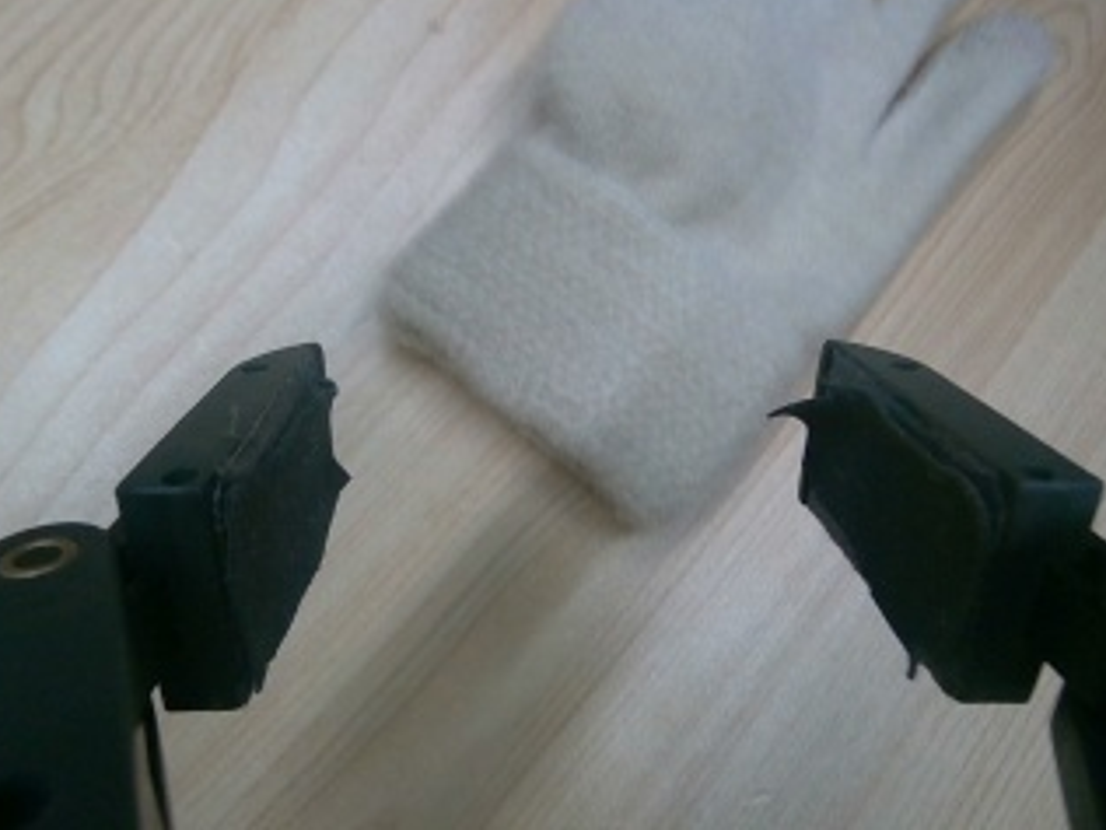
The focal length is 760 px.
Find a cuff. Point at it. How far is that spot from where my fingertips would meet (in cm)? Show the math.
Where the fingertips would meet: pixel (555, 377), depth ≈ 10.8 cm
Cuff: pixel (656, 288), depth ≈ 16.0 cm
Forward = object depth − fingertip depth = 16.0 − 10.8 = 5.2 cm
Right of the fingertips ≈ 2.4 cm
Down from the fingertips ≈ -2.1 cm
Total distance = √(forward² + right² + down²) = √(5.2² + 2.4² + (-2.1)²) = 6.1 cm
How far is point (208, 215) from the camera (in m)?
0.16
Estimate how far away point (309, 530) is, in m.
0.09
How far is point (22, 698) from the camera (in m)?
0.05
